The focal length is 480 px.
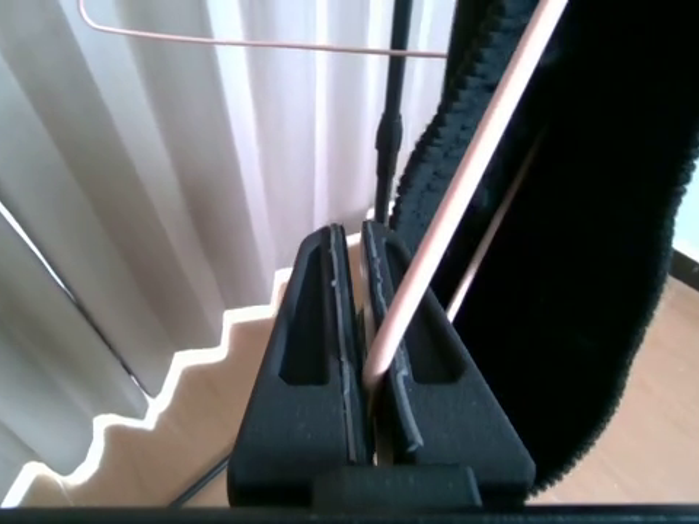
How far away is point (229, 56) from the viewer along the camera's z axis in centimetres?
77.9

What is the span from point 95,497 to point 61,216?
2.408 ft

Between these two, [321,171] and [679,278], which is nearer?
[321,171]

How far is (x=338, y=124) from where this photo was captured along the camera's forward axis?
1042 millimetres

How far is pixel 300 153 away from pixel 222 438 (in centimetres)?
74.5

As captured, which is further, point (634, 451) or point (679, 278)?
point (679, 278)

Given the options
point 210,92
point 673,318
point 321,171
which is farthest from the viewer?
point 673,318

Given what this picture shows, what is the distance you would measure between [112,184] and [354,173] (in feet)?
1.94

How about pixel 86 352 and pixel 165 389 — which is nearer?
pixel 86 352

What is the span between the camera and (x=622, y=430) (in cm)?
121.9

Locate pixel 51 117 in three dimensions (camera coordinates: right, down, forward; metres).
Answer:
(-0.430, -0.210, 0.646)

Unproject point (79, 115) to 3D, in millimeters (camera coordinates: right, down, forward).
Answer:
(-402, -218, 669)

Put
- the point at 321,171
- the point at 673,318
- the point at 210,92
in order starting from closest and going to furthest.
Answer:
the point at 210,92
the point at 321,171
the point at 673,318

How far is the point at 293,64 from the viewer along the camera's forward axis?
869 millimetres

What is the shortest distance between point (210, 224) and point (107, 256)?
8.45 inches

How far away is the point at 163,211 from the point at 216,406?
24.00 inches

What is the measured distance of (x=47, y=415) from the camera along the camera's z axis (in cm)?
97.1

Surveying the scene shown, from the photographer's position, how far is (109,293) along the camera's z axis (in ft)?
2.95

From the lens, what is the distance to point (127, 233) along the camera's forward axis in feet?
2.78

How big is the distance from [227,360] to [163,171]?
2.140ft

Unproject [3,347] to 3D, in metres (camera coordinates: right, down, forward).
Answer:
(-0.631, 0.156, 0.806)

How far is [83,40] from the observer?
617 mm

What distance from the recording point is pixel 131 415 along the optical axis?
3.842 feet
